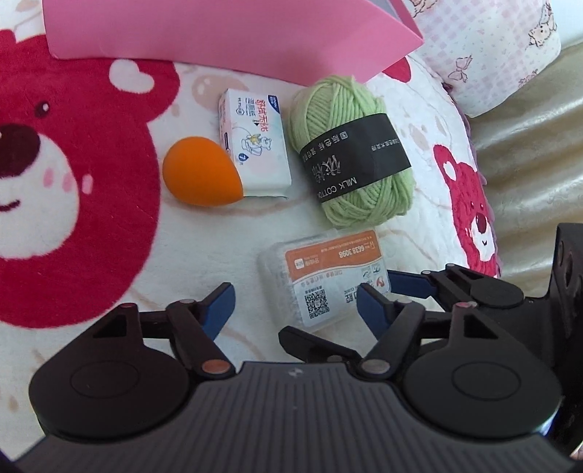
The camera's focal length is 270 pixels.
Prompt: Camera distance of pixel (393, 281)? A rough figure will do.
Response: 202mm

Prompt: How far away does pixel (399, 159) sit from the point where this was shot? A rough figure will do.
Response: 172mm

Prompt: What is the distance between pixel (245, 260) and pixel (253, 356), measured point to point? A rough figure will do.
Response: 62mm

Prompt: Figure out whether pixel (245, 260) or pixel (460, 318) is nearer the camera.
Response: Pixel (460, 318)

Prompt: Tell me the distance between the camera and pixel (253, 356). A rough figure will do.
Response: 157mm

